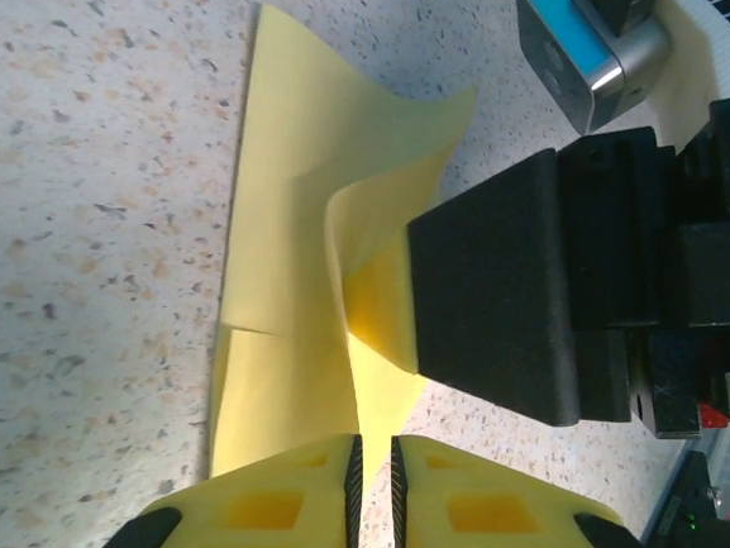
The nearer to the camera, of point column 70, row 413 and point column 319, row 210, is point column 70, row 413.
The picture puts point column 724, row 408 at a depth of 9 cm.
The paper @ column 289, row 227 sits 15 cm from the camera.
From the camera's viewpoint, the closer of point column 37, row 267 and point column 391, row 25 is point column 37, row 267.
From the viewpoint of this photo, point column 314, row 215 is 16 cm away.
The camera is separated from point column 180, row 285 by 12 cm.
